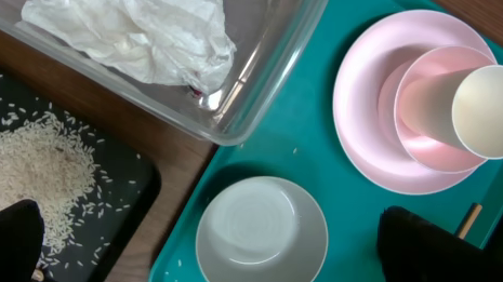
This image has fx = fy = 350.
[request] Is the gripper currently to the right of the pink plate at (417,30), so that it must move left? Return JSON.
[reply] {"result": false}
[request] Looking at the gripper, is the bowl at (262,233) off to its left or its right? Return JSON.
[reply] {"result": "right"}
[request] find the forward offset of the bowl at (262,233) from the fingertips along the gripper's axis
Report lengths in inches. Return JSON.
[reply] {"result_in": 7.5}
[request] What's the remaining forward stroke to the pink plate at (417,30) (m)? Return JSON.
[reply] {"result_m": 0.285}
